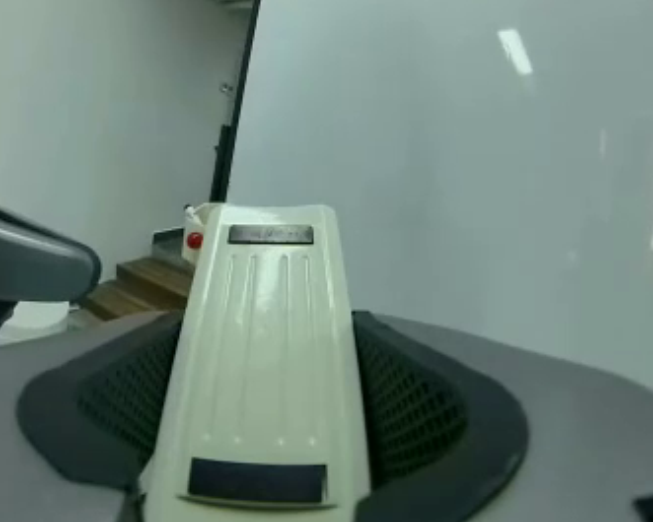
(1) Quick check: how far is the spot at pixel (257, 383) from the spot at pixel (417, 294)? Tell me briefly.
Solution: 40.6 cm or so.
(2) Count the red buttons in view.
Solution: There is one red button.
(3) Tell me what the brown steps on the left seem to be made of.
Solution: Wood
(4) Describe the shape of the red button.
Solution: Round
(5) Of the two, the whiteboard at pixel (523, 152) and the spot at pixel (257, 383), which is closest to the camera? Tell me briefly.
Solution: Pretty sure it's the spot at pixel (257, 383).
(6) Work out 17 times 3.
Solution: 51
(7) What's the camera's distance to the spot at pixel (233, 229)? Tell me briefly.
Solution: Its depth is about 10.4 cm.
